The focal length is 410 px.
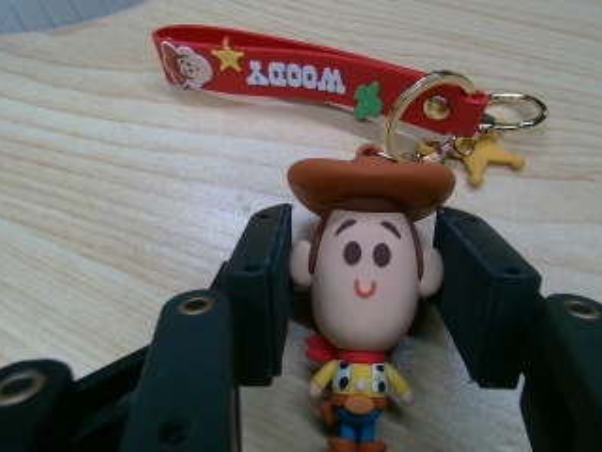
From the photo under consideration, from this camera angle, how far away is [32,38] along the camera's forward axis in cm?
16.5

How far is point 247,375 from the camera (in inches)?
2.91

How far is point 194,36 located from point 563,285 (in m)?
0.136

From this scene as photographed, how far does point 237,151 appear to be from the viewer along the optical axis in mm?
134

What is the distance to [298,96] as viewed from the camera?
0.455 feet

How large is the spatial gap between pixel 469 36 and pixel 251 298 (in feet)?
0.482

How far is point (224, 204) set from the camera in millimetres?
124

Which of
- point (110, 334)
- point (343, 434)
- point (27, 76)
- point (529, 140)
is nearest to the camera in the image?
point (343, 434)

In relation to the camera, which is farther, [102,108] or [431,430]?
[102,108]

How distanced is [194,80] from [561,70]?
0.136 meters

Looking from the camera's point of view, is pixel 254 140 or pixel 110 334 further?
pixel 254 140

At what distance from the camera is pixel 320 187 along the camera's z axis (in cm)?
8.2

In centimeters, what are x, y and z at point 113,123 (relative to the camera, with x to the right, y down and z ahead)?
(-6.3, -3.4, 14.2)

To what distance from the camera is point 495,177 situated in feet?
0.410

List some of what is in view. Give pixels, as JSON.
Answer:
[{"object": "gold ring", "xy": [431, 108]}]

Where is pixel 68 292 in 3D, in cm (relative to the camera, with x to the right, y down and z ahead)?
(-6.1, 1.8, 11.2)

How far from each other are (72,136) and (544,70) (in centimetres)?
17.0

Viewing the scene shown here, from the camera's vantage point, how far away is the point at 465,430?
9.2cm
